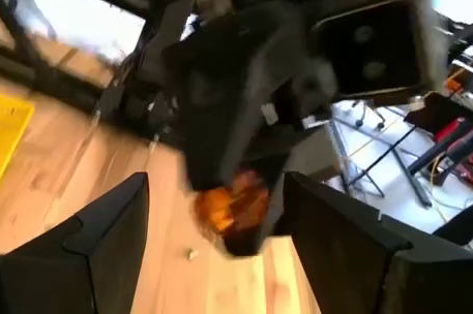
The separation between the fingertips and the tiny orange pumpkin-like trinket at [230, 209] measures 0.8 cm.
